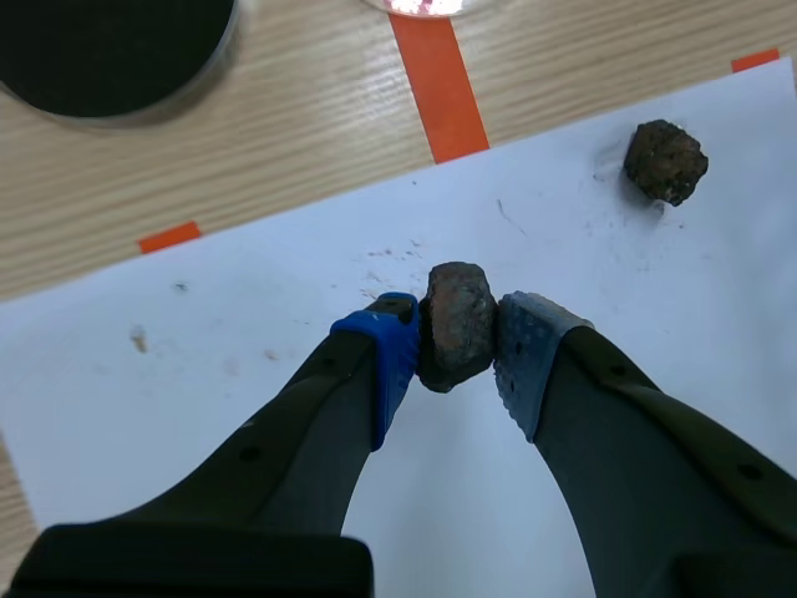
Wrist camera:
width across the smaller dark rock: 0.03 metres.
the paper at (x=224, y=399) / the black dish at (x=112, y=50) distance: 0.11 metres.
